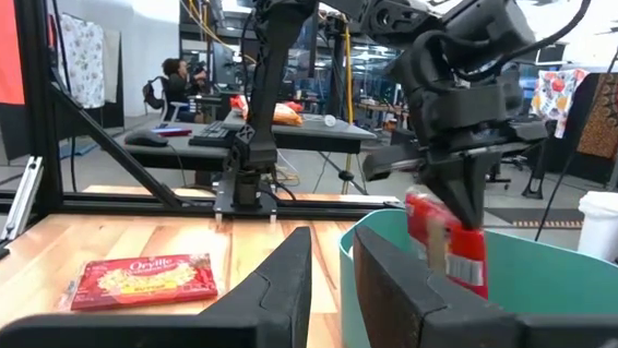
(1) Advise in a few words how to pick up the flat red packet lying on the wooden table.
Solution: Grip gently by its edges.
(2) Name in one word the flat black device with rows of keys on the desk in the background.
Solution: Keyboard
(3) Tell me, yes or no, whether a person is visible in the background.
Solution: Yes, a person is sitting in the background on the left.
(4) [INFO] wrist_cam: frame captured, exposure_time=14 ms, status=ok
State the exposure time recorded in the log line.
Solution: The recorded exposure time is 14 ms.
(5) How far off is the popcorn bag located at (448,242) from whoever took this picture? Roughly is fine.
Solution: ~36 centimeters.
